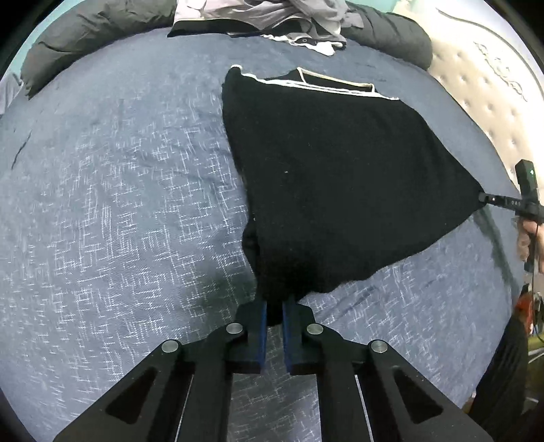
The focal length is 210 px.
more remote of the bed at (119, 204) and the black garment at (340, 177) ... black garment
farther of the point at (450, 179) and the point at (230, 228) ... point at (450, 179)
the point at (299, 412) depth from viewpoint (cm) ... 12.8
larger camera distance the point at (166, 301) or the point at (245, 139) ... point at (245, 139)
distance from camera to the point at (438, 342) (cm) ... 17.5
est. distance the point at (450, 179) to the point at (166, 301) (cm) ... 44.2
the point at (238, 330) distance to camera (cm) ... 7.8
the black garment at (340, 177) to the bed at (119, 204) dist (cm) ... 21.3
